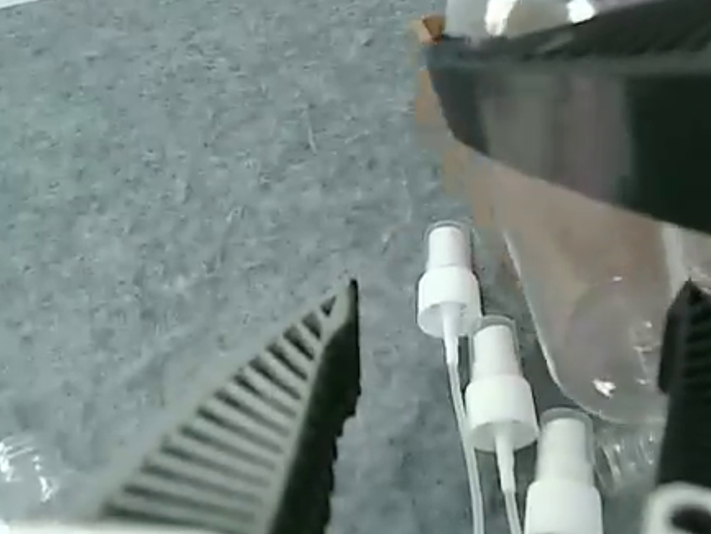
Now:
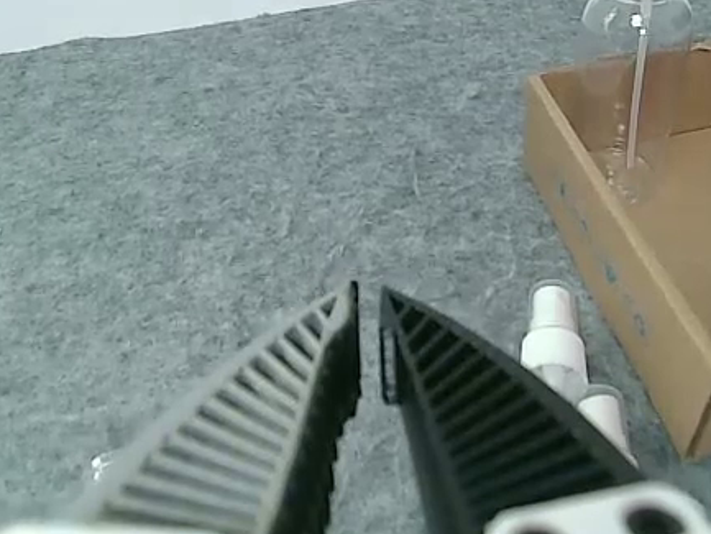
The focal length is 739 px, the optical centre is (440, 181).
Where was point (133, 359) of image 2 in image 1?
[36, 340]
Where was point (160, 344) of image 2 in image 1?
[62, 323]
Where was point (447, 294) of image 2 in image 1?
[347, 244]
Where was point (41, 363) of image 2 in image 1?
out of view
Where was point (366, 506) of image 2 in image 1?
hidden
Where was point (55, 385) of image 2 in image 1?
out of view
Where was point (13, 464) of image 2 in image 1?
out of view
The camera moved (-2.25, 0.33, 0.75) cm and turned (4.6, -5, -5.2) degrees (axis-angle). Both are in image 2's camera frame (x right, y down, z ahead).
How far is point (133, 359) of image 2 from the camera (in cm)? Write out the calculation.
Same point in image 1: (36, 340)
Lens distortion: small
Corrected for the turn = (36, 340) rotated by (-4.6, 5, 5.2) degrees = (95, 361)
Shift in x = 95 - 133 = -38 px
Pixels from centre = 95 - 440 = -345 px
Depth = (focal length * move right - pixels from centre * move ahead) / shift = (739 * (-2.25) - (-345) * 0.75) / (-38) = (-1662.75 - (-258.75)) / (-38) = -1404 / (-38) = 36.9 cm
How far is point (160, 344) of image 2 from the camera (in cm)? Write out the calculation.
Same point in image 1: (62, 323)
Lens distortion: small
Corrected for the turn = (62, 323) rotated by (-4.6, 5, 5.2) degrees = (121, 347)
Shift in x = 121 - 160 = -39 px
Pixels from centre = 121 - 440 = -319 px
Depth = (focal length * move right - pixels from centre * move ahead) / shift = (739 * (-2.25) - (-319) * 0.75) / (-39) = (-1662.75 - (-239.25)) / (-39) = -1423.5 / (-39) = 36.5 cm
